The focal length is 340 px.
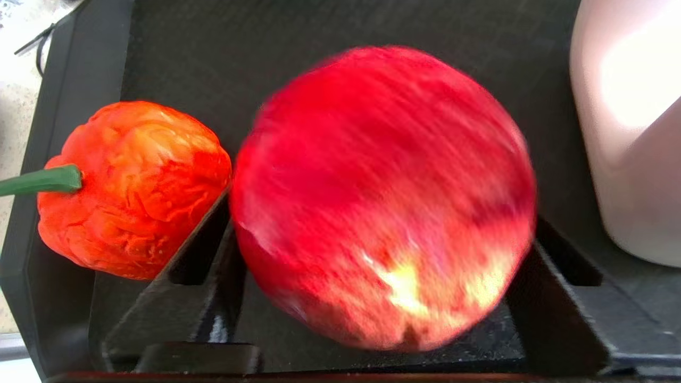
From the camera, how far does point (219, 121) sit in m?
0.204

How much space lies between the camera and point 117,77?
249mm

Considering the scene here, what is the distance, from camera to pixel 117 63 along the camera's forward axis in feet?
0.824

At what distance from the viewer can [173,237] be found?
0.131 metres

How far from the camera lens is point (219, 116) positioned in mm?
205

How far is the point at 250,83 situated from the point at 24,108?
0.757 ft

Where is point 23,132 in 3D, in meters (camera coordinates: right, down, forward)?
(-0.264, -0.048, 0.281)

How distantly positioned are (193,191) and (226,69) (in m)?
0.110

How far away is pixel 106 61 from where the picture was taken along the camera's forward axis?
0.804 feet

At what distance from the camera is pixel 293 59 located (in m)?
0.197

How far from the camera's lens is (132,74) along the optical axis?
241 mm

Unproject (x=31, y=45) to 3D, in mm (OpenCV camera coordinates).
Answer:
(-282, -132, 310)

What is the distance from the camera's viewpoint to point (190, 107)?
21.5cm

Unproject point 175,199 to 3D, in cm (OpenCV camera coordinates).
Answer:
(-6.4, 0.3, 13.1)

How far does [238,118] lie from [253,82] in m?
0.023
